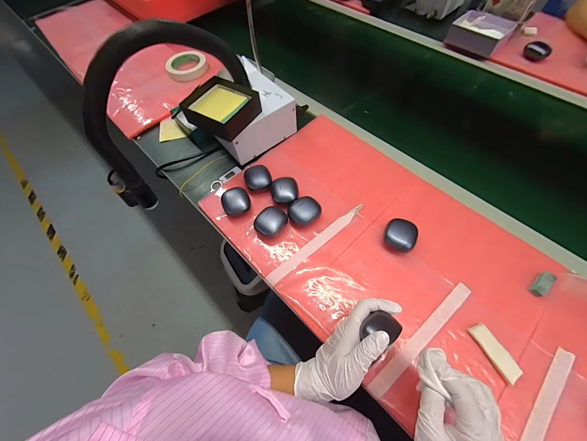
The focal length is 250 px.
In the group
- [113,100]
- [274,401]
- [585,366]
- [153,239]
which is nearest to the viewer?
[274,401]

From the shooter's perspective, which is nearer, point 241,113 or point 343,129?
point 241,113

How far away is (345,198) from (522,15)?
0.75 meters

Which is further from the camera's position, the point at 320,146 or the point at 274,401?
the point at 320,146

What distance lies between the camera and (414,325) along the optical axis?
0.36 meters

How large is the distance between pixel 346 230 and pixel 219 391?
0.31m

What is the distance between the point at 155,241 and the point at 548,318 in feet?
4.62

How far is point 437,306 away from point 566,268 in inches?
8.73

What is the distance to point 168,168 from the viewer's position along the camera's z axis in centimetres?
55.6

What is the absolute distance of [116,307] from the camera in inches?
46.85

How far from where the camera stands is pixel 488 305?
0.37 m

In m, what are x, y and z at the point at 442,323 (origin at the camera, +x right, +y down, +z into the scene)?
(0.215, 0.149, 0.361)

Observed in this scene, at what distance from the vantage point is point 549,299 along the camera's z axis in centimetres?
36.5

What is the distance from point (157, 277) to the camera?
48.48 inches

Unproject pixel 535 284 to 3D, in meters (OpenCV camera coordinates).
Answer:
(0.361, 0.095, 0.374)

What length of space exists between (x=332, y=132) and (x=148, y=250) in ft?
3.76

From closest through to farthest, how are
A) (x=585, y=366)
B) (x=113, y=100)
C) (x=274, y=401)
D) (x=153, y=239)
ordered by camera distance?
(x=274, y=401) < (x=585, y=366) < (x=113, y=100) < (x=153, y=239)

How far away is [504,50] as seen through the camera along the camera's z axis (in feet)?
2.30

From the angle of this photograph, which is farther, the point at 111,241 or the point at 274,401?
the point at 111,241

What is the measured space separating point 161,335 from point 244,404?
1119 mm

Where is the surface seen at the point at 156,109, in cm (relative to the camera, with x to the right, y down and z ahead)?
(-36.0, -29.0, 65.5)

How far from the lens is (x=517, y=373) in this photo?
0.32 meters

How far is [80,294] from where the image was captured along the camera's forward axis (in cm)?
124.3
